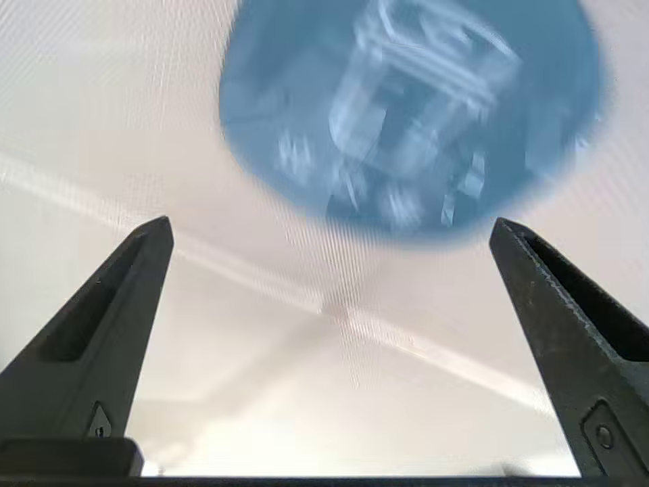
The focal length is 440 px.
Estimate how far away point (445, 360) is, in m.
0.219
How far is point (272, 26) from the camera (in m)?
0.115
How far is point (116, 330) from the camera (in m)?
0.084
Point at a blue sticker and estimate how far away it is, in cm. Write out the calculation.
Location: (407, 105)
Edges: (221, 119), (595, 119)
Size in pixels = 595 - 221 = 374 px
Actual size ≈ 10.9 cm
Distance from the camera = focal length · actual size / size in pixels = 440 · 10.9 / 374 = 12.8 cm
